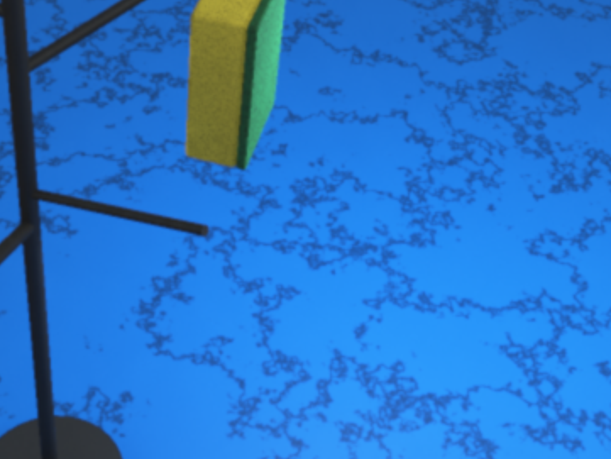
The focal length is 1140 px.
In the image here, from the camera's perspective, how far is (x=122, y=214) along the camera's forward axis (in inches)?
24.12

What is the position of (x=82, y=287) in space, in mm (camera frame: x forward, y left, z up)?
(1010, 196, -50)

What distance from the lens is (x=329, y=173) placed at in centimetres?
114.4

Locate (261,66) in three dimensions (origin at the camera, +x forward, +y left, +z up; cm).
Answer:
(63.4, 2.5, 9.1)

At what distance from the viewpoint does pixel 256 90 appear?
0.64 meters

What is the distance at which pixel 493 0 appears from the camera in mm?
1394

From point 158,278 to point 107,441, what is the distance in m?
0.18

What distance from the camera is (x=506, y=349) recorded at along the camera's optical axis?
1.01 m

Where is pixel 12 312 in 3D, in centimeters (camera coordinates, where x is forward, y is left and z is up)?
(98.3, 25.0, -7.0)

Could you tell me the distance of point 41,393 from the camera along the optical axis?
78.4 cm

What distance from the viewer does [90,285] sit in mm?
1012

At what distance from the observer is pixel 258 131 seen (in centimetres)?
67.8

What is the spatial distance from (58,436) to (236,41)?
0.41 metres

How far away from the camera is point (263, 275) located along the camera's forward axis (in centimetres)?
104.0
